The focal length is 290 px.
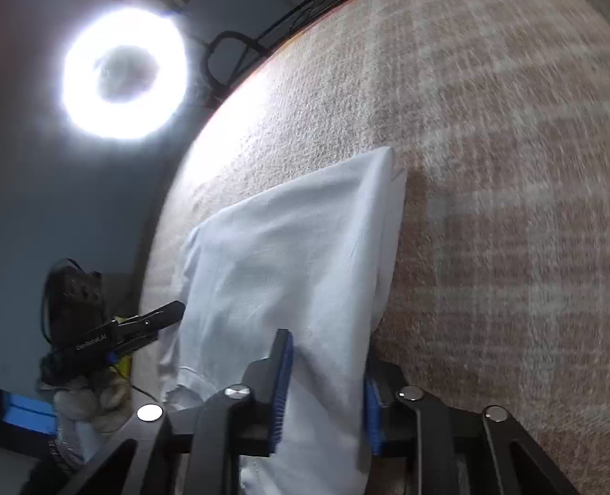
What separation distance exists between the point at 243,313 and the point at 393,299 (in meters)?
0.081

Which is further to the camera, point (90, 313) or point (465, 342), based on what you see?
point (90, 313)

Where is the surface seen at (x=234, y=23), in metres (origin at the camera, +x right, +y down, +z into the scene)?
(-0.323, -1.004, 0.971)

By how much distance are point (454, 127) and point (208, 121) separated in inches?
20.52

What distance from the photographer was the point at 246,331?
0.486 ft

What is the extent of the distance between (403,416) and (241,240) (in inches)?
5.57

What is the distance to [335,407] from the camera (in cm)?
9.7

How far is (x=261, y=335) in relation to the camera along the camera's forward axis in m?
0.139

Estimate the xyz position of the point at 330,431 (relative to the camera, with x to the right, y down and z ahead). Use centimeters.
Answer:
(0.9, 7.2, 9.7)

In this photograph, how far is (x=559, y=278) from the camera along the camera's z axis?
2.65 inches

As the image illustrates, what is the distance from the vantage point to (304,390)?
0.112 m

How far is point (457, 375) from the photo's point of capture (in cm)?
8.7

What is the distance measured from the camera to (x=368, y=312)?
103mm

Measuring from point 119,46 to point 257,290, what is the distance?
56.4cm

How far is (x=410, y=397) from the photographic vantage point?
0.070m

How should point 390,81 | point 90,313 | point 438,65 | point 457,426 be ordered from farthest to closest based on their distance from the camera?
point 90,313
point 390,81
point 438,65
point 457,426

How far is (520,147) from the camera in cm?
8.9

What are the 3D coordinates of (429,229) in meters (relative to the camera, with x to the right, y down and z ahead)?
(0.053, -0.008, 0.115)

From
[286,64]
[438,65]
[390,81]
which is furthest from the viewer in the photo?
[286,64]

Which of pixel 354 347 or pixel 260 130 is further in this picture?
pixel 260 130

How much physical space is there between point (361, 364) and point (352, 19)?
0.308 meters

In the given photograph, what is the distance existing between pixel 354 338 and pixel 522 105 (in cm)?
12.6

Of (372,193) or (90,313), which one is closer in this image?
(372,193)
